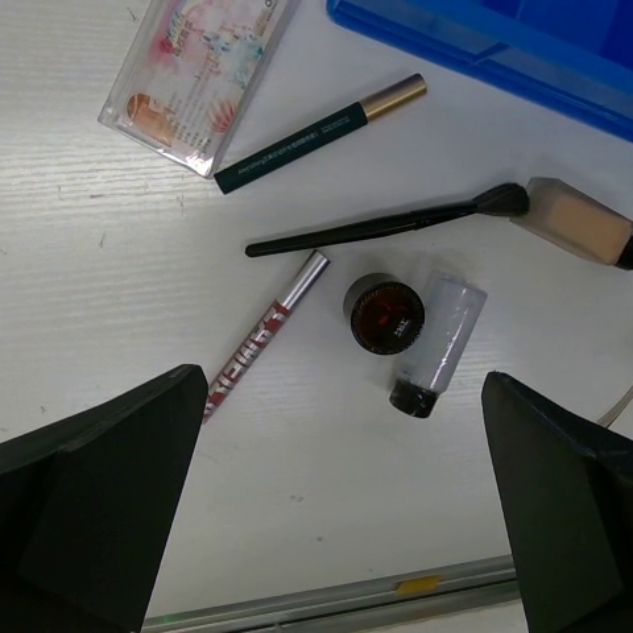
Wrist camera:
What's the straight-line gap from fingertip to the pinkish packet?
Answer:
208 millimetres.
